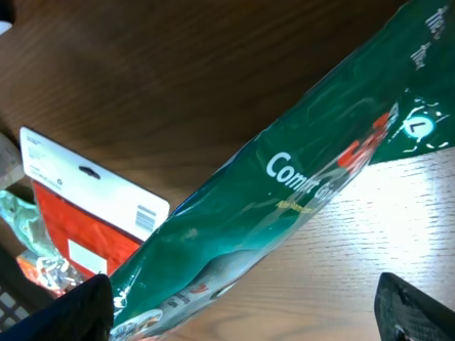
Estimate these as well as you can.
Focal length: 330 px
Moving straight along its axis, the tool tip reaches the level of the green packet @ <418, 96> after 11.0 cm.
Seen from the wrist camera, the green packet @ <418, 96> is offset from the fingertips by 9.7 cm right.
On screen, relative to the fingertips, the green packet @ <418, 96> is higher.
